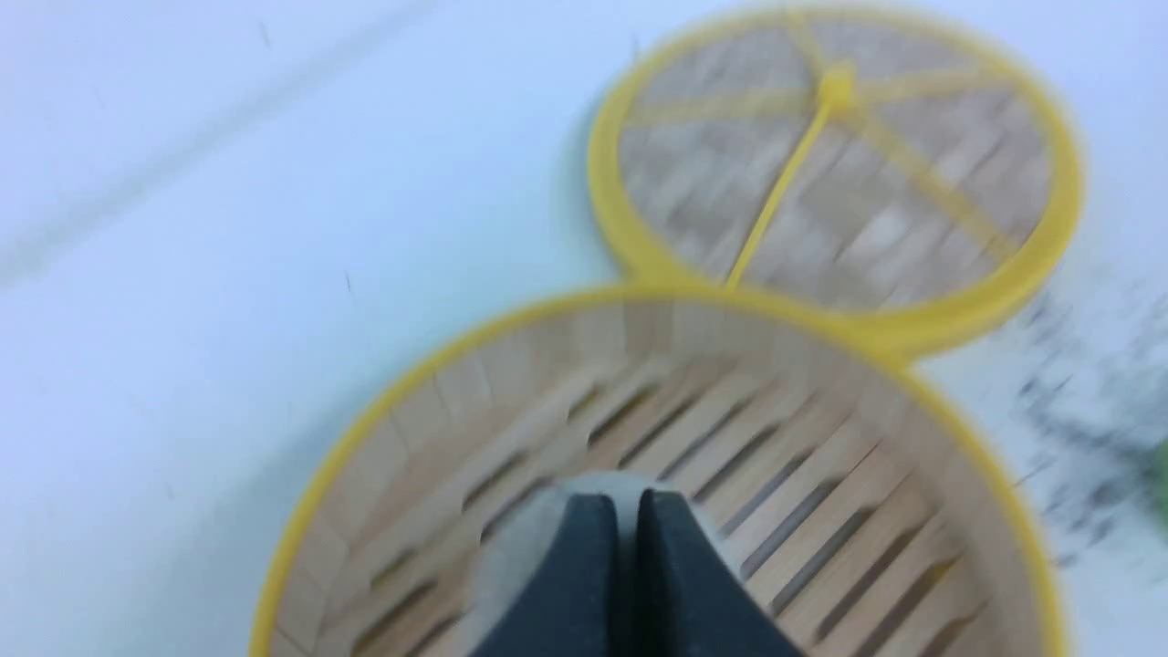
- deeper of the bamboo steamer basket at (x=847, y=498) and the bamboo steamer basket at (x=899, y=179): The bamboo steamer basket at (x=899, y=179)
